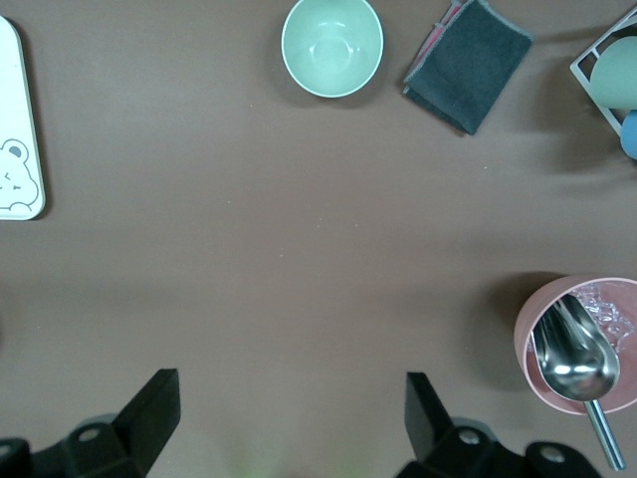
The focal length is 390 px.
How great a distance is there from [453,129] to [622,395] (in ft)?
1.453

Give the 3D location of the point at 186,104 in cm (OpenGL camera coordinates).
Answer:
(-18.1, 18.4, -51.6)

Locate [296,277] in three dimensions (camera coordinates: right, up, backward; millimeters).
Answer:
(-37, -54, -571)

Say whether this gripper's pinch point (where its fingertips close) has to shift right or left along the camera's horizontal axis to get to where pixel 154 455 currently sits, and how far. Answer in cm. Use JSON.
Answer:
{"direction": "left", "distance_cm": 4.6}

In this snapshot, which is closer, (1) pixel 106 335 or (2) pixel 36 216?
(2) pixel 36 216

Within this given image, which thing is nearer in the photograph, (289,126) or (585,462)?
(585,462)

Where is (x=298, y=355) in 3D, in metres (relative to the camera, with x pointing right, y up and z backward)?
(-0.036, -0.178, -0.599)

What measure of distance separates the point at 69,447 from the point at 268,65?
49.4 centimetres

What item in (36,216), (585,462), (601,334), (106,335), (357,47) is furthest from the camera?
(106,335)

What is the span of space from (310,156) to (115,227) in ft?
0.981

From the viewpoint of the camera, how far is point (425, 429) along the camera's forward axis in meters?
0.120

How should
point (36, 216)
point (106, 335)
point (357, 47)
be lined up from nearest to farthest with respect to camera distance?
point (357, 47) < point (36, 216) < point (106, 335)

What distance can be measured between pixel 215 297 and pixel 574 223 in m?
0.536

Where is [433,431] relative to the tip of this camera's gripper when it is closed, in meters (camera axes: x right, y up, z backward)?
(0.044, 0.003, 0.050)

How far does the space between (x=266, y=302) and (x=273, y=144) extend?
230 millimetres

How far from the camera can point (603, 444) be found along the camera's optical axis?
50.3 centimetres

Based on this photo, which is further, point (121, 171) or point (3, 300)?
point (3, 300)

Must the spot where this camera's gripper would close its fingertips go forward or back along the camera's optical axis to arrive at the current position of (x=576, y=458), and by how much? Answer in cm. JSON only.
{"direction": "back", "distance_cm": 6.9}

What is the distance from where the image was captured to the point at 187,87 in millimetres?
511

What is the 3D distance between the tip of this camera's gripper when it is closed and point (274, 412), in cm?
51.4

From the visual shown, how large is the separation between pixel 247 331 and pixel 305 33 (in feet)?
1.390

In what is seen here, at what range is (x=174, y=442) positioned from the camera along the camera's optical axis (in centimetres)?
63.9

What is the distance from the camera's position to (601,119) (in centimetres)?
51.7

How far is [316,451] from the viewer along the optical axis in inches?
25.21

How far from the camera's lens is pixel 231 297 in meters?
0.578

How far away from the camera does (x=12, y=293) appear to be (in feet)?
1.901

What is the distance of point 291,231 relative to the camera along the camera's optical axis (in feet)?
1.821
